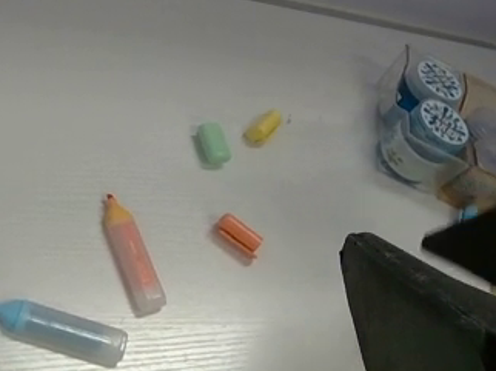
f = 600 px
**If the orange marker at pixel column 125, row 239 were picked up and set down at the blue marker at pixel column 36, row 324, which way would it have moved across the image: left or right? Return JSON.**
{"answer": "left"}

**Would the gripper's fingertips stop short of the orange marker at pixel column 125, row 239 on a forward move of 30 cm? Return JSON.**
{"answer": false}

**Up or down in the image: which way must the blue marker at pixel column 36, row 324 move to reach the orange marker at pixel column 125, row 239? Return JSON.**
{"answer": "up"}

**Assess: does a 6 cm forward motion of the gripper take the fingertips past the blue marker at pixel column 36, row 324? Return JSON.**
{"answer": false}

